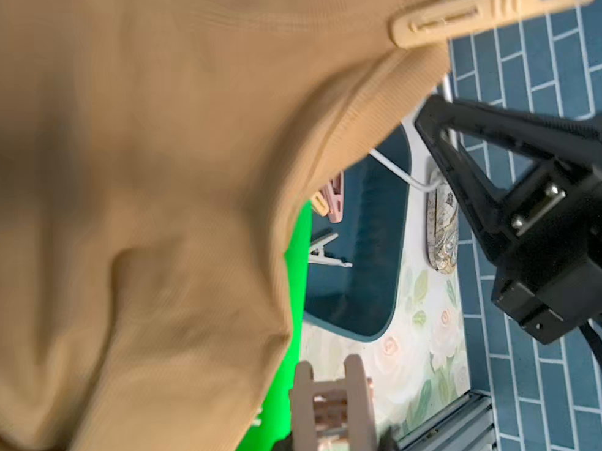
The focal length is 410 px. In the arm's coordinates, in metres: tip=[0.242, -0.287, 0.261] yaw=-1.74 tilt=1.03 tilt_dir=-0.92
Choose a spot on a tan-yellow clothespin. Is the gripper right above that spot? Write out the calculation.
Tan-yellow clothespin: pixel (467, 14)
Where the gripper would land: (141, 389)
Error right in the picture: about 0.059 m
Error up in the picture: about 0.130 m
Picture right, in the arm's axes = (cos(yaw), sin(yaw)) = (cos(-1.74), sin(-1.74)) = (-0.168, -0.986)
Picture up, in the arm's axes = (-sin(yaw), cos(yaw)) = (0.986, -0.168)
Move = error right * picture right + error up * picture up = 0.059 * (-0.168, -0.986) + 0.130 * (0.986, -0.168) = (0.118, -0.080) m
New position = tip + move = (0.242, -0.287) + (0.118, -0.080) = (0.360, -0.367) m
Length of the move = sqrt(0.118^2 + (-0.080)^2) = 0.143 m
Lined up (within 0.02 m)? 0.143 >= 0.02, so no
